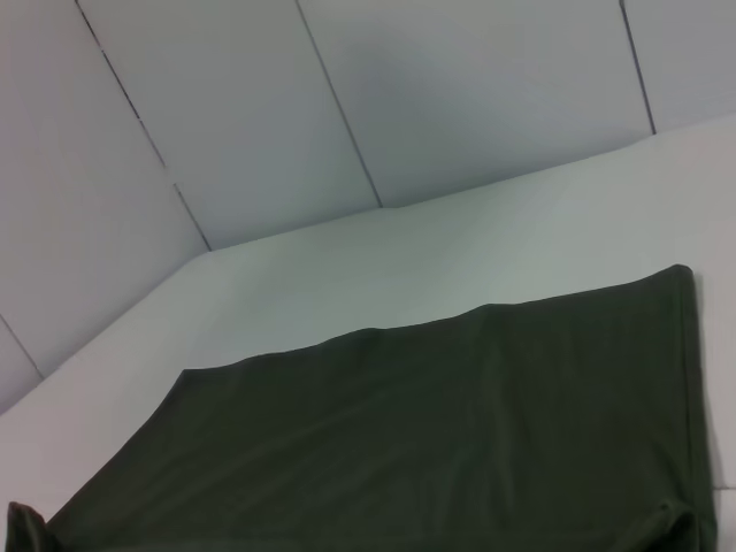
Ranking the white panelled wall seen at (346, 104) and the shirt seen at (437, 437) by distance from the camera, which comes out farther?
white panelled wall
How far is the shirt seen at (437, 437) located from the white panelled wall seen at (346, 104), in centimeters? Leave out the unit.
64.0
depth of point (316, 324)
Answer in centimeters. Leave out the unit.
76.0
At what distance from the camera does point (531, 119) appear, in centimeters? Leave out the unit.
92.3
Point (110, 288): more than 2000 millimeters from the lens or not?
no
